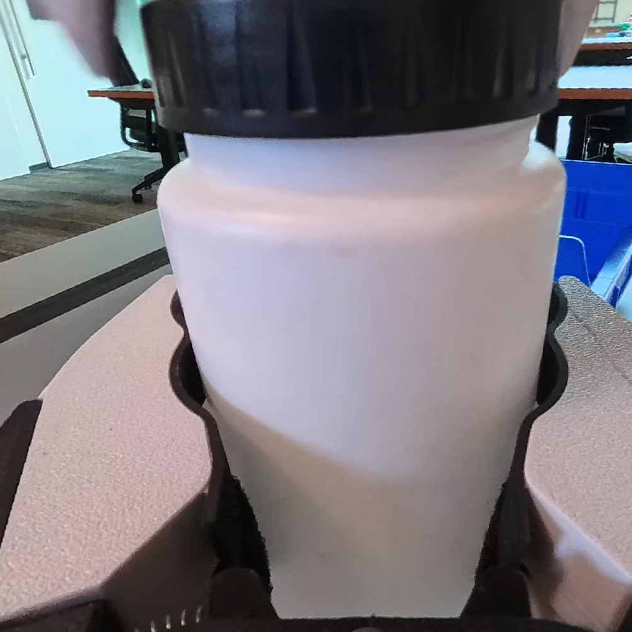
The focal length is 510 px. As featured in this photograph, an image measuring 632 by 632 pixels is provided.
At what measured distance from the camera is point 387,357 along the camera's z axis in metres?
0.072

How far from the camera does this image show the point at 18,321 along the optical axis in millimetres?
486

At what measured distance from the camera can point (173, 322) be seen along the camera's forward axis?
0.108m

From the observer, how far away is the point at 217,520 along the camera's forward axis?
0.073 metres

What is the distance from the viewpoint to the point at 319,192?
0.065 metres

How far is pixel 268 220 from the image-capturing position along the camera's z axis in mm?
67

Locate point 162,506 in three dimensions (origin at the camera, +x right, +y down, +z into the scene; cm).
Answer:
(-2.0, 2.5, 7.2)

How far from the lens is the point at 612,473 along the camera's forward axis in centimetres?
6.8

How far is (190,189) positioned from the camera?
0.076 meters

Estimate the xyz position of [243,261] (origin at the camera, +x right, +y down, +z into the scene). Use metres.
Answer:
(-0.009, -0.008, 0.071)

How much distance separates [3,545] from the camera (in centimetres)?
6.9
